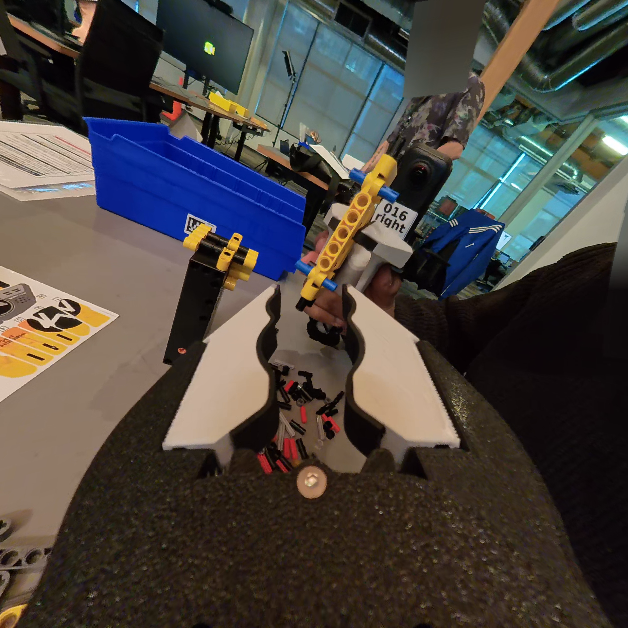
what depth is the point at column 503, row 127 at 465 centimetres.
At what distance from the camera does the point at column 442, row 351 appear? 38 centimetres.
Does the point at column 514, row 72 or the point at column 235, row 182 sit farther from the camera? The point at column 514, row 72.
Which of these is closer to the viewer: the point at column 198, row 69 or the point at column 516, row 344? The point at column 516, row 344.
Depth estimate for the point at column 586, row 270, please. 26 centimetres.
Let me check the distance from the point at column 503, row 127 to the point at column 586, row 270. 627 centimetres.
So how far is the point at column 235, row 182 from the point at column 442, row 351? 48 centimetres.
